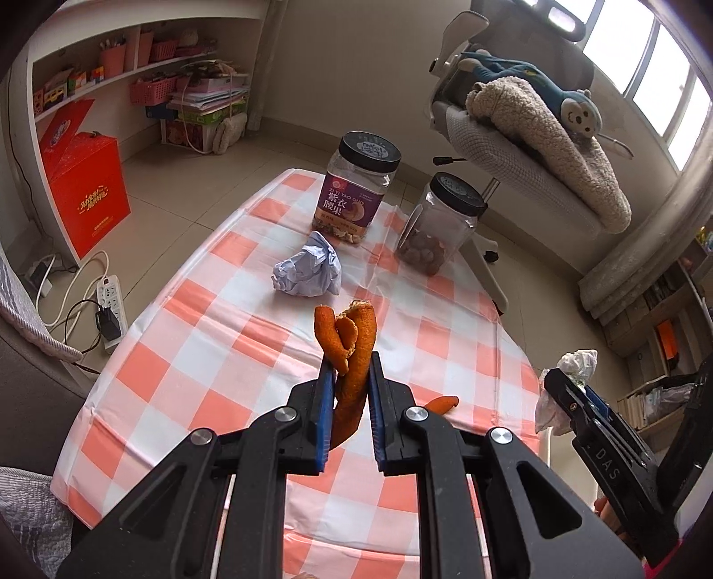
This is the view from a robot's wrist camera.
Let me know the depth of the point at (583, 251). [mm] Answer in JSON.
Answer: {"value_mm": 1117}
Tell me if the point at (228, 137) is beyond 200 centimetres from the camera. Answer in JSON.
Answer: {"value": false}
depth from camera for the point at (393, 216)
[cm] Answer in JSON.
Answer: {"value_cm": 53.7}
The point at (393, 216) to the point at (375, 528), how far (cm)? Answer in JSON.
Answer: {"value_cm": 52.6}
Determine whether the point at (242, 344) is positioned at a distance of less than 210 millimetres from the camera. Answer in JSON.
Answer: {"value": false}
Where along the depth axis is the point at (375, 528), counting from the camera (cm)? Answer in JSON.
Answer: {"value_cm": 21.7}
